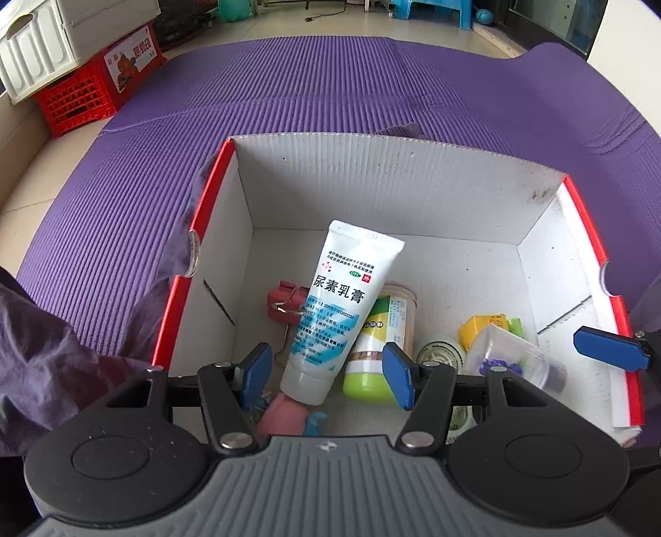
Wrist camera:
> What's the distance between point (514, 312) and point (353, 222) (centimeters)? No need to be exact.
The distance is about 18 cm.
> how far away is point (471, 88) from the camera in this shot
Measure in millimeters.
506 mm or so.
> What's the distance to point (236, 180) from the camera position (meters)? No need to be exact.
Maybe 0.22 m.
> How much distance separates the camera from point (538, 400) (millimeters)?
Its depth is about 67 mm.
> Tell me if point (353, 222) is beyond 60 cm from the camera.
no
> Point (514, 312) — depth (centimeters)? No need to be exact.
Maybe 25 cm.
